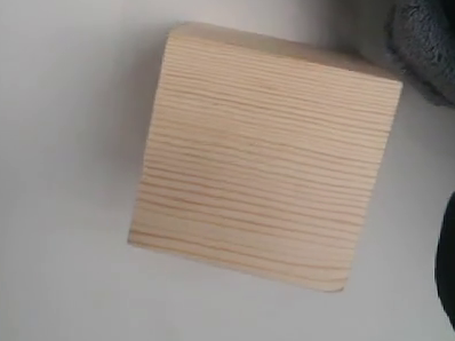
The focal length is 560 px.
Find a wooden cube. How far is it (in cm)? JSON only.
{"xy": [265, 153], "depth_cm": 18.9}
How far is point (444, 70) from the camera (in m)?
0.202
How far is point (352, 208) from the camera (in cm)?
19.0
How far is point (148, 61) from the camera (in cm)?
27.1
